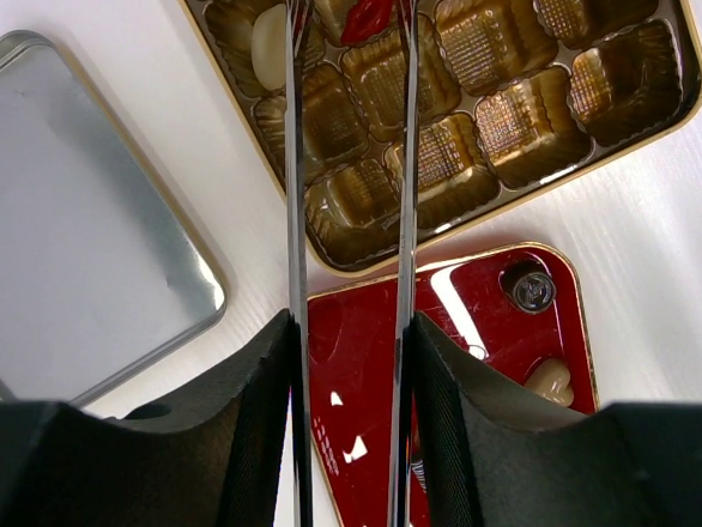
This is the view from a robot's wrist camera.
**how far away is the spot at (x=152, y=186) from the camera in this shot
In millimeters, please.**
About 268 millimeters.

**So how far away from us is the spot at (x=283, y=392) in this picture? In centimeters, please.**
About 10.9 centimeters.

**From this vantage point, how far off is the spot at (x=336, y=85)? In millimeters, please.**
About 240 millimeters.

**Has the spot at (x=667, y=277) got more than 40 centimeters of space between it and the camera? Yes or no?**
No.

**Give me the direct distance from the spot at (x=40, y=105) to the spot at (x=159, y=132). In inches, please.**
About 2.7 inches.

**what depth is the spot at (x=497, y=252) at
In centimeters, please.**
About 25.7 centimeters.

